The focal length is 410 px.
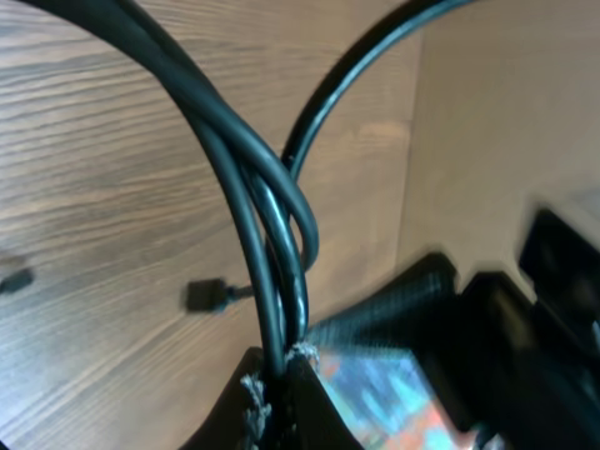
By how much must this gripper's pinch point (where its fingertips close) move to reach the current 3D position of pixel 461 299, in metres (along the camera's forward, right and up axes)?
(0.116, 0.088, -0.004)

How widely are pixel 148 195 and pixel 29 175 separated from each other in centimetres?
10.6

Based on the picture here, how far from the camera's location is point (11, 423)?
0.32 metres

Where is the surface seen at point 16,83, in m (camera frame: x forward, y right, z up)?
(0.267, -0.194, 0.097)

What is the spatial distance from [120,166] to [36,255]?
0.10m

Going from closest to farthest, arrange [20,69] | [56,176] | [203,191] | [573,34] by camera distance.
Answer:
1. [20,69]
2. [56,176]
3. [203,191]
4. [573,34]

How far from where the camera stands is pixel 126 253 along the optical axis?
371 mm

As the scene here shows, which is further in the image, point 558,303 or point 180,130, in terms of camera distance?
point 180,130

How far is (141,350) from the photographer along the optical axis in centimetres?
41.2

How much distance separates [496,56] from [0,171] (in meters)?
0.82

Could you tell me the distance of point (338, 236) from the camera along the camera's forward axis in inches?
28.46

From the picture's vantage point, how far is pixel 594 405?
15.2cm

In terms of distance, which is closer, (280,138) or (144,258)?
(144,258)

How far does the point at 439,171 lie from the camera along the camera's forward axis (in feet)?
2.97

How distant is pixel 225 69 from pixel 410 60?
1.700 feet

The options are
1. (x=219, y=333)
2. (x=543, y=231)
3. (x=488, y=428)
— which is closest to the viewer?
(x=543, y=231)

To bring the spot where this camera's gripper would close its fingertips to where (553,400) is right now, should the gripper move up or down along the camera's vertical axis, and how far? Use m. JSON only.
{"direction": "down", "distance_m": 0.032}

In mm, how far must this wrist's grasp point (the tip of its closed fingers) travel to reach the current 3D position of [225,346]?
459

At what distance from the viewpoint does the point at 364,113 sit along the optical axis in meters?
0.70

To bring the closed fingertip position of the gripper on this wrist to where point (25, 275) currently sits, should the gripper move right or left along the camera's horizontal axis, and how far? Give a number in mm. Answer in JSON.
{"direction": "left", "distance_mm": 205}

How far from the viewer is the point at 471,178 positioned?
0.87 meters

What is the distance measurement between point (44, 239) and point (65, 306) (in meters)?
0.06

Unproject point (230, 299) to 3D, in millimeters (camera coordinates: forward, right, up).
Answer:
(514, -89, -95)

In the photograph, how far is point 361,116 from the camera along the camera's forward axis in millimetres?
692

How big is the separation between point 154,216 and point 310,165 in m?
0.27

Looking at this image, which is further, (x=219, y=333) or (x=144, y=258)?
(x=219, y=333)

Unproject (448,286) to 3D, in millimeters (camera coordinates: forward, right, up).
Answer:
(206, 74, -31)
